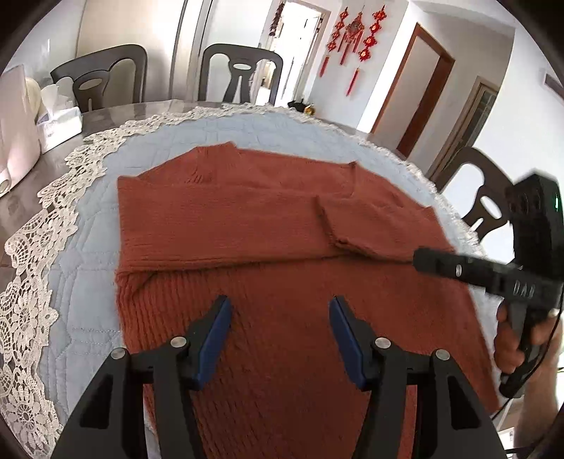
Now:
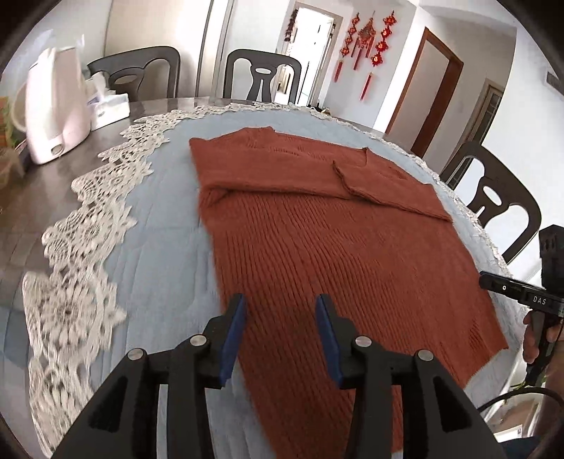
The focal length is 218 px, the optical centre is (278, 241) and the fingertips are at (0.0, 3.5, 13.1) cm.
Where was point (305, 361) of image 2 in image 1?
out of view
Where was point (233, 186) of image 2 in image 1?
[158, 267]
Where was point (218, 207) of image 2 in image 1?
[137, 303]
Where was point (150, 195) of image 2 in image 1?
[71, 270]
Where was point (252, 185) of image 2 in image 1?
[186, 260]
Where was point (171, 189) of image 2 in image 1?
[92, 260]
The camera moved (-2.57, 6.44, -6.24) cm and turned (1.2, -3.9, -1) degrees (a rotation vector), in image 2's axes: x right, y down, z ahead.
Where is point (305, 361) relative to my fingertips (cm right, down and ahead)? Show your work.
In image 1: out of view, so can't triangulate
Estimated depth: about 10.6 cm
Right of the camera: about 1.5 cm
Down from the camera: about 6.6 cm
From the fingertips = (right, down, depth) - fingertips = (1.5, 6.6, 10.6) - (0.0, 3.5, 13.1) = (1.5, 3.1, -2.5) cm
Would closing now pinch that exact spot? no
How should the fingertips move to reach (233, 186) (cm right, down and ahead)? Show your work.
In image 1: (158, 267)
Lens distortion: noticeable, but triangulation still works here
Without the rotation = (158, 267) rotated by (-1.2, 3.9, 1) degrees = (176, 269)
Shift in y = 269 - 186 = 83 px
Pixels from centre = 269 - 241 = 28 px
Depth = (focal length * move down - pixels from centre * move ahead) / shift = (218 * 6.44 - 28 * (-6.24)) / 83 = (1403.92 - (-174.72)) / 83 = 1578.64 / 83 = 19.0 cm
Right of the camera: about -4.1 cm
Down from the camera: about -4.9 cm
From the fingertips = (right, down, depth) - fingertips = (-4.1, -4.9, 19.0) - (0.0, 3.5, 13.1) = (-4.1, -8.4, 5.9) cm
Would closing now pinch that exact spot? no
